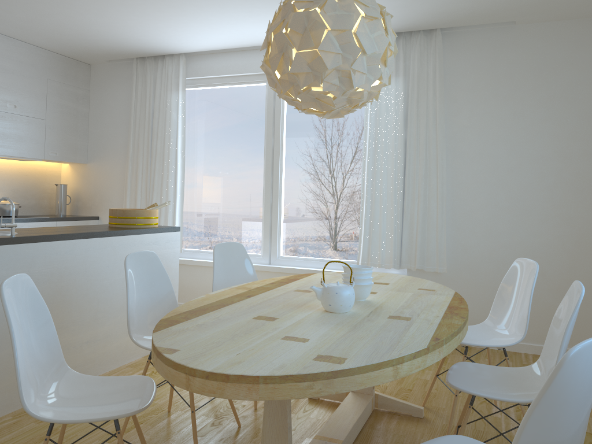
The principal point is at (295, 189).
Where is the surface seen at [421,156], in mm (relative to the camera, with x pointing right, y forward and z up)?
(1090, 4437, 289)

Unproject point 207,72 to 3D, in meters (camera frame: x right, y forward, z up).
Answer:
(-0.93, 5.36, 1.23)

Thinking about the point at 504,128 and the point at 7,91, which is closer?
the point at 504,128

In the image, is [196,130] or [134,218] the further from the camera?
[196,130]

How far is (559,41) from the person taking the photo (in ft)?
13.6

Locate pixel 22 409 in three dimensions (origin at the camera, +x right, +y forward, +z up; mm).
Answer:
(-1502, 2813, -1209)

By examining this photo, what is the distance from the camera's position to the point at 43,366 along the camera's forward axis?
186 centimetres

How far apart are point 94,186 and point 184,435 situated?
3.96 meters

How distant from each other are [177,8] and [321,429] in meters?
3.27

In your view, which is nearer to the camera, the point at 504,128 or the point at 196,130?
the point at 504,128

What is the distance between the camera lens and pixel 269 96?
16.9 ft

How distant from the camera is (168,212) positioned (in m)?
5.35

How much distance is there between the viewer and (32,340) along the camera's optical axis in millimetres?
1832

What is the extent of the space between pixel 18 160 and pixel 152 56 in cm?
178

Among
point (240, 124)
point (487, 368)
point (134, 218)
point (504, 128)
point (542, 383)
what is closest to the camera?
point (542, 383)

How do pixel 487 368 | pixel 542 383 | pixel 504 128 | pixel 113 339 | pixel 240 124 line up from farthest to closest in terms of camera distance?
pixel 240 124, pixel 504 128, pixel 113 339, pixel 487 368, pixel 542 383

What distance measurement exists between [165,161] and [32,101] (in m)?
1.45

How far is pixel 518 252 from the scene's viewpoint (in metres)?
4.20

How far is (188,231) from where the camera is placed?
549 cm

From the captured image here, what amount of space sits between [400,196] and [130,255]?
8.43 feet

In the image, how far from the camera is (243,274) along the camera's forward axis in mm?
3441

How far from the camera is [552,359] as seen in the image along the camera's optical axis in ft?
6.82

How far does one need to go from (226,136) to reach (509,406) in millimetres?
3567
